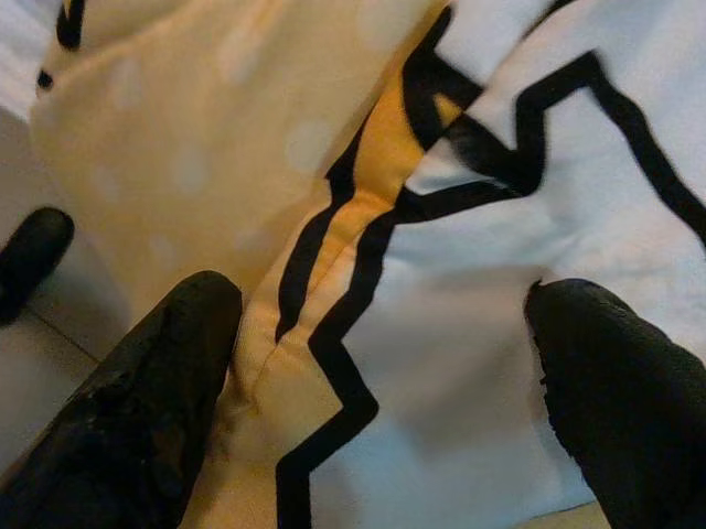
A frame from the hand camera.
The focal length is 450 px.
depth reading for the surface at <166, 39> (mm): 103
depth reading for the surface at <195, 205> (mm): 118
depth reading for the surface at <34, 142> (mm): 134
depth reading for the surface at <555, 193> (mm): 95
depth reading for the surface at <504, 238> (mm): 97
depth reading for the surface at <414, 322> (mm): 92
